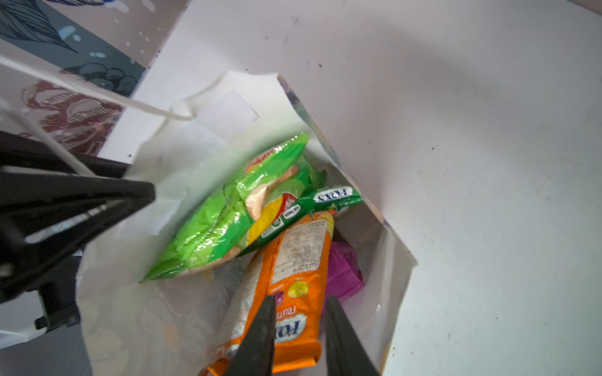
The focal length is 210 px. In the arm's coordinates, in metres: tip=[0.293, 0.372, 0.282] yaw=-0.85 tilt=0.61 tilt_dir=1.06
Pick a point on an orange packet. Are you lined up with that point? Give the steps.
Orange packet: pixel (293, 260)
Where the gripper would land if lowered vertically: (321, 267)
Error right in the picture: about -0.026 m
Error up in the picture: about 0.001 m
Picture right, in the arm's axes = (cos(yaw), sin(yaw)) = (cos(-0.85), sin(-0.85)) = (0.660, -0.751)
Picture up, in the arm's axes = (-sin(yaw), cos(yaw)) = (0.751, 0.660)
Move = error right * picture right + error up * picture up = -0.026 * (0.660, -0.751) + 0.001 * (0.751, 0.660) = (-0.016, 0.020) m
Target = tip + move = (0.293, 0.372) + (-0.016, 0.020) = (0.277, 0.392) m
Distance to move = sqrt((-0.016)^2 + 0.020^2) = 0.026 m
Lined up (within 0.02 m)? 0.026 >= 0.02, so no
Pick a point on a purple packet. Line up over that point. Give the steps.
Purple packet: pixel (345, 274)
Where the gripper would land if lowered vertically: (321, 267)
Error right in the picture: about 0.017 m
Error up in the picture: about -0.017 m
Picture right, in the arm's axes = (cos(yaw), sin(yaw)) = (cos(-0.85), sin(-0.85)) = (0.660, -0.751)
Picture up, in the arm's axes = (-sin(yaw), cos(yaw)) = (0.751, 0.660)
Move = error right * picture right + error up * picture up = 0.017 * (0.660, -0.751) + (-0.017) * (0.751, 0.660) = (-0.002, -0.024) m
Target = tip + move = (0.293, 0.372) + (-0.002, -0.024) = (0.291, 0.348) m
Distance to move = sqrt((-0.002)^2 + (-0.024)^2) = 0.024 m
Lined up before the move (within 0.02 m)? 0.024 >= 0.02, so no
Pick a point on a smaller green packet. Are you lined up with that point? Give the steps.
Smaller green packet: pixel (325, 199)
Where the gripper would land if lowered vertically: (321, 267)
Error right in the picture: about -0.003 m
Error up in the picture: about 0.052 m
Picture right, in the arm's axes = (cos(yaw), sin(yaw)) = (cos(-0.85), sin(-0.85)) = (0.660, -0.751)
Picture up, in the arm's axes = (-sin(yaw), cos(yaw)) = (0.751, 0.660)
Move = error right * picture right + error up * picture up = -0.003 * (0.660, -0.751) + 0.052 * (0.751, 0.660) = (0.037, 0.037) m
Target = tip + move = (0.293, 0.372) + (0.037, 0.037) = (0.330, 0.409) m
Distance to move = sqrt(0.037^2 + 0.037^2) = 0.052 m
Lined up (within 0.02 m)? 0.052 >= 0.02, so no
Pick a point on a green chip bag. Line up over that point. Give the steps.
Green chip bag: pixel (224, 224)
Where the gripper would land if lowered vertically: (321, 267)
Error right in the picture: about -0.079 m
Error up in the picture: about 0.028 m
Picture right, in the arm's axes = (cos(yaw), sin(yaw)) = (cos(-0.85), sin(-0.85)) = (0.660, -0.751)
Picture up, in the arm's axes = (-sin(yaw), cos(yaw)) = (0.751, 0.660)
Move = error right * picture right + error up * picture up = -0.079 * (0.660, -0.751) + 0.028 * (0.751, 0.660) = (-0.031, 0.078) m
Target = tip + move = (0.293, 0.372) + (-0.031, 0.078) = (0.262, 0.450) m
Distance to move = sqrt((-0.031)^2 + 0.078^2) = 0.084 m
Lined up before the move (within 0.02 m)? 0.084 >= 0.02, so no
